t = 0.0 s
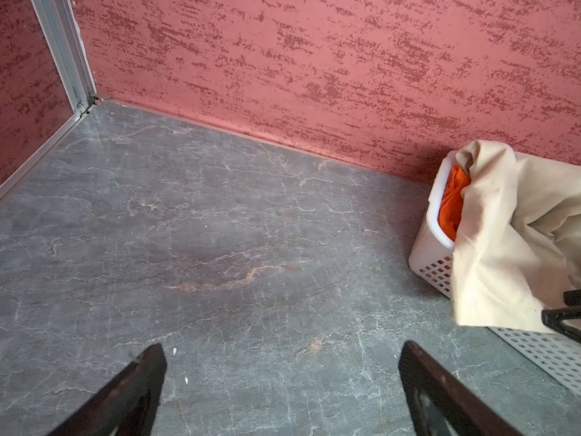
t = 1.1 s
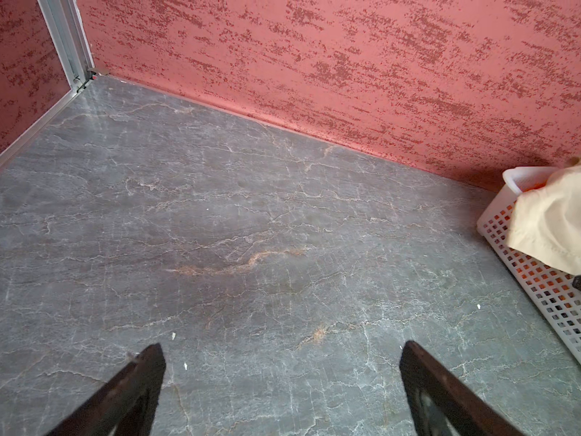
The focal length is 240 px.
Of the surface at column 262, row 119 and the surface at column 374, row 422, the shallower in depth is the surface at column 374, row 422.
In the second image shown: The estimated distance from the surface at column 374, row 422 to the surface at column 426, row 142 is 487 mm.
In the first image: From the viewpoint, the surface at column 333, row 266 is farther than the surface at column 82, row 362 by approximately 148 mm.
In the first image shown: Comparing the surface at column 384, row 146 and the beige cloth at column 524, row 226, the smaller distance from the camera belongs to the beige cloth at column 524, row 226.
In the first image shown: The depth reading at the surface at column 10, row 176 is 349 mm.
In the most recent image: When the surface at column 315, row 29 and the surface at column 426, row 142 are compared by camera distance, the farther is the surface at column 426, row 142.
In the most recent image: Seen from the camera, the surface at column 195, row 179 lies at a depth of 350 mm.
